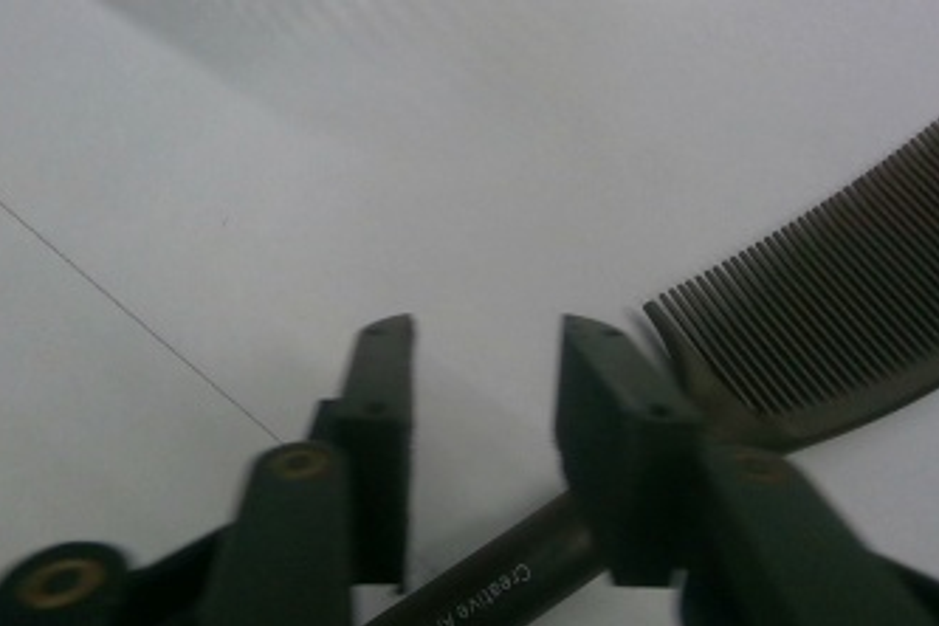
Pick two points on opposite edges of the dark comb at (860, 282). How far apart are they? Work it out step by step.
Physical size ≈ 5.1 cm
Opposite edges: (813, 209), (929, 389)
Size in the image = sqrt((929 - 813)^2 + (389 - 209)^2) = 214 px
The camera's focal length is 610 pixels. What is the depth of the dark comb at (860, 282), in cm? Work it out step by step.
Depth = focal length * physical size / size in the image = 610 * 5.1 / 214 = 14.5 cm
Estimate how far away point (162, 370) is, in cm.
15.9
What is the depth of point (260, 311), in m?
0.161
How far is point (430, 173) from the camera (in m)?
0.166
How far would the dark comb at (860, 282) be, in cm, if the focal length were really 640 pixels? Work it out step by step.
Depth = focal length * physical size / size in the image = 640 * 5.1 / 214 = 15.3 cm
